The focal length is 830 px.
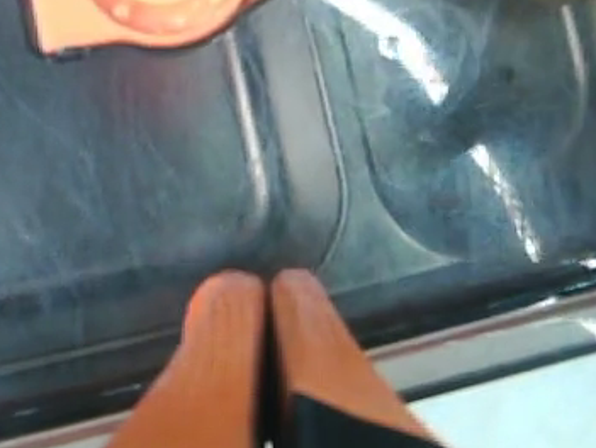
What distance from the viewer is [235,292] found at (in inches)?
4.30

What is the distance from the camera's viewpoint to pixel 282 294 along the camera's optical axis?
0.11 meters

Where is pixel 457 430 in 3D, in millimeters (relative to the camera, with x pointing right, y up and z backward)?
(39, -50, -219)

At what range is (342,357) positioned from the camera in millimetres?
94

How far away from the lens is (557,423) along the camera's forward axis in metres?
0.22

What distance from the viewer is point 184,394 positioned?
0.09 m

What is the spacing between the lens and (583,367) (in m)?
0.22

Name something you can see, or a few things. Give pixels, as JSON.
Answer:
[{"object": "divider", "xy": [301, 156]}]

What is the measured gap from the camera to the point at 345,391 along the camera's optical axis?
8.8cm

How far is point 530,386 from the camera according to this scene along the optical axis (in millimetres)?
222
